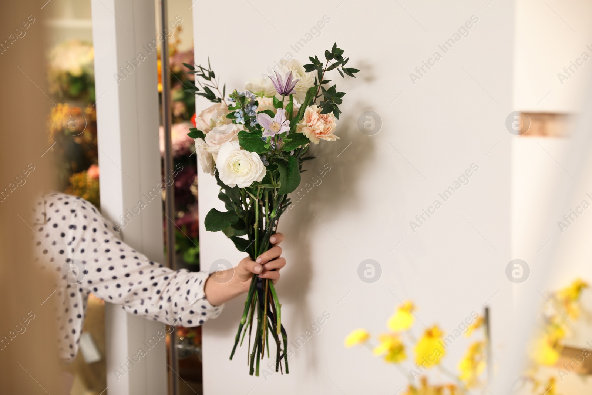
The camera sees the green foliage sprig seen at (321, 81) at a depth of 78.3 centimetres.
The 3D distance between the green foliage sprig seen at (321, 81) and the polka dot sleeve seen at (110, 271) comes to 48.9 centimetres.
From the camera's viewpoint, the farther of the polka dot sleeve seen at (110, 271) and point (181, 247) is point (181, 247).
Of the bouquet of flowers and point (119, 256), the more remote from the camera is point (119, 256).
Of point (2, 298) and point (307, 9), the one sitting further away is point (307, 9).
The Euclidean distance from the bouquet of flowers seen at (263, 167) to point (2, 298) measures 35.3 centimetres.
Going straight from point (307, 9) to point (181, 247) covers 53.2 centimetres.
